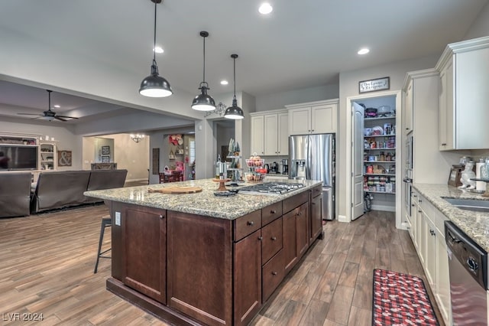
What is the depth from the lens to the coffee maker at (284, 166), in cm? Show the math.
Edges: (284, 158), (284, 174)
Physical size across the view ≈ 38.0 cm
Size in the image = 174 - 158 = 16 px
Focal length ≈ 230 px
Depth = focal length · physical size / size in the image = 230 · 38.0 / 16 = 546.2 cm
